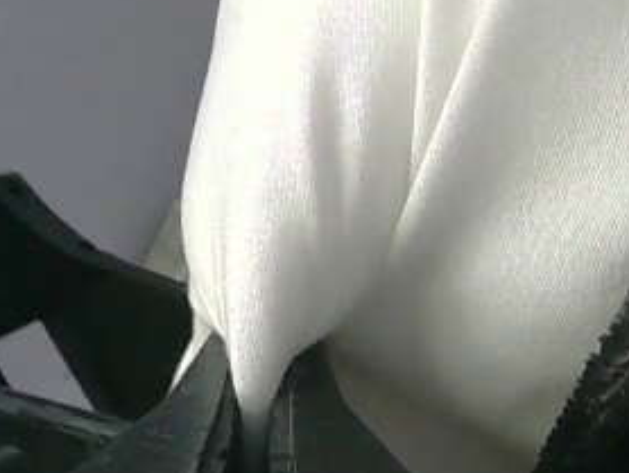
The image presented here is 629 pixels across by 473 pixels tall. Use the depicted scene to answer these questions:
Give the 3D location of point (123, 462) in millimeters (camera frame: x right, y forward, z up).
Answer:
(-19, 87, -22)

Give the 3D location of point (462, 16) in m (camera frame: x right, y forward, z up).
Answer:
(0.019, 0.114, 0.028)

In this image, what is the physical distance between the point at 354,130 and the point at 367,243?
1.5 cm

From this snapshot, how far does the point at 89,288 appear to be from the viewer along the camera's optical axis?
262mm

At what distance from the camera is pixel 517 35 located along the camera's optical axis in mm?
113

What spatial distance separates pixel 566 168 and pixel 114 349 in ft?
0.583

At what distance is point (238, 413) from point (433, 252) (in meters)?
0.034

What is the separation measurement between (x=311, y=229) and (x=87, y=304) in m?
0.163

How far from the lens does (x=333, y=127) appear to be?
0.383ft

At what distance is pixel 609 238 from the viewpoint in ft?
0.374

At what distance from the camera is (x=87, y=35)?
0.624 meters

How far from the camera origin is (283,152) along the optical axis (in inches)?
4.57

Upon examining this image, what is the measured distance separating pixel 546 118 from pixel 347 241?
30 millimetres

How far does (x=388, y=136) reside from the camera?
118 mm

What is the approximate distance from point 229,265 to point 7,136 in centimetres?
56.5

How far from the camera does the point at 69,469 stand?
0.164 m

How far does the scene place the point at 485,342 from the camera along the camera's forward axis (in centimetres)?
11.9

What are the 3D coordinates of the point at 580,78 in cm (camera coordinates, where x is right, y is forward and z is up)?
(3.4, 11.5, 2.0)
